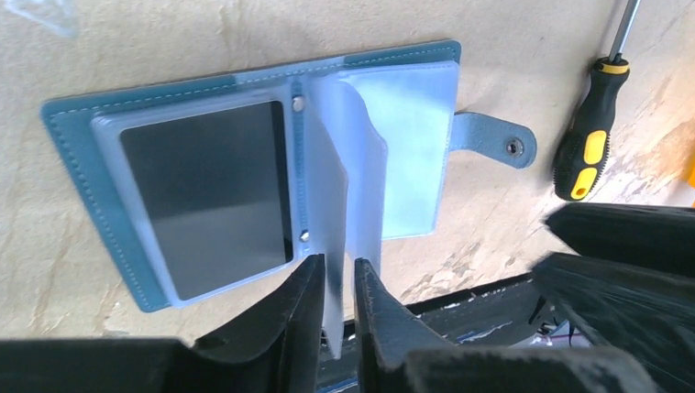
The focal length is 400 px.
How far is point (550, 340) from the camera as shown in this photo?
524 mm

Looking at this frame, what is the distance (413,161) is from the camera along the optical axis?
0.609ft

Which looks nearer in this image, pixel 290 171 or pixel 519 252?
pixel 290 171

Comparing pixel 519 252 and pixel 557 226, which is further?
pixel 519 252

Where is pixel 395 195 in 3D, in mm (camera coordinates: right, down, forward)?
(24, 0, 195)

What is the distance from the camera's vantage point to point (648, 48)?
25.8 cm

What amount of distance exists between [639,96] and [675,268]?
0.751 ft

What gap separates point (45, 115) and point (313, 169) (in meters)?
0.088

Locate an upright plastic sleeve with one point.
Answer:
(332, 188)

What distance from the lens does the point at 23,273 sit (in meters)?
0.146

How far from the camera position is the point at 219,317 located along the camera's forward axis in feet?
0.693

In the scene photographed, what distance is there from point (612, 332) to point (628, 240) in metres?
0.033

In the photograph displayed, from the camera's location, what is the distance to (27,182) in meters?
0.129

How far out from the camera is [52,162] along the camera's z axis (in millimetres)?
129

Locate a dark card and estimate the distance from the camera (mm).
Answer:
(208, 191), 151 mm

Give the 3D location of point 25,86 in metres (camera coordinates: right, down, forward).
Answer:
(-0.092, -0.031, 0.114)

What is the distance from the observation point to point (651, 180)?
41.1 centimetres

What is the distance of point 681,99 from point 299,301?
1.295 feet

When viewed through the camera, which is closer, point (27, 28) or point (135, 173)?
point (27, 28)
